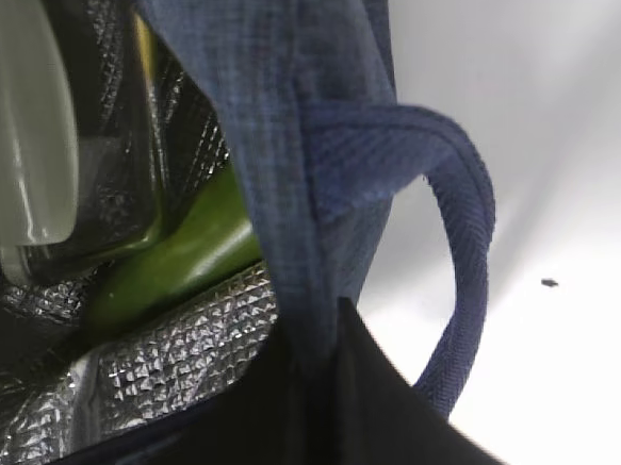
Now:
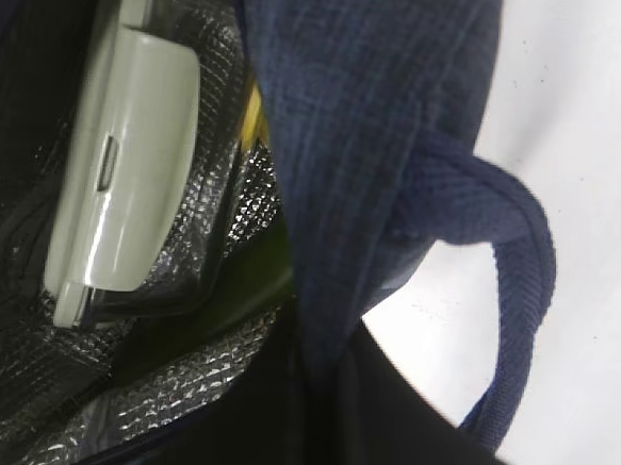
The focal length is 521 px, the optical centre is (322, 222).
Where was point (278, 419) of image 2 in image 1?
on the gripper
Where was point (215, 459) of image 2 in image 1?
on the gripper
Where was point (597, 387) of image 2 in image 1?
out of view
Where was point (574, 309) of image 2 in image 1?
out of view
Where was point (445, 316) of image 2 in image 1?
out of view
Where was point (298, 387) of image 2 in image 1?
on the gripper
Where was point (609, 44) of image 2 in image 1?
out of view
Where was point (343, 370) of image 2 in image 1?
on the gripper
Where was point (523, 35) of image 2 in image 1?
out of view
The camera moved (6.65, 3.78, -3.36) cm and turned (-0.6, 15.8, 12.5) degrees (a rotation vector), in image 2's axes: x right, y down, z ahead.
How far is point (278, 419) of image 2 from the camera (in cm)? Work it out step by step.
In image 1: it moves with the camera, so can't triangulate
Depth ≈ 7.2 cm
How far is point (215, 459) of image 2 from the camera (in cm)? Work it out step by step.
In image 1: it moves with the camera, so can't triangulate
Depth ≈ 6.2 cm
